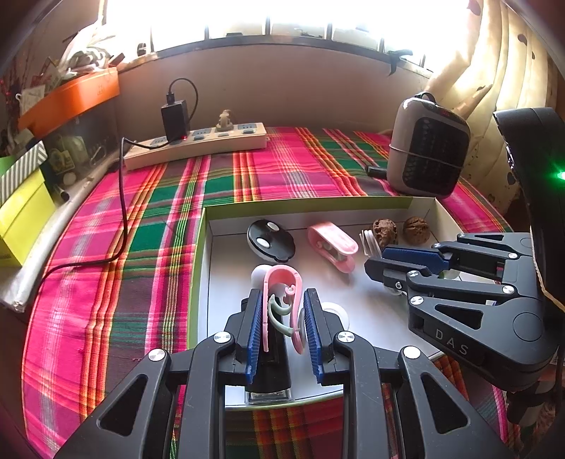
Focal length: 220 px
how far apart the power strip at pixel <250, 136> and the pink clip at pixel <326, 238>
23.6 centimeters
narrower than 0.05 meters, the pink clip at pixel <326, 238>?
yes
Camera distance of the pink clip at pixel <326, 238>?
16.2 centimeters
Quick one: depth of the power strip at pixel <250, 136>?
31.1 centimeters
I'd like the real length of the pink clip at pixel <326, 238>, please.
4.5 centimeters
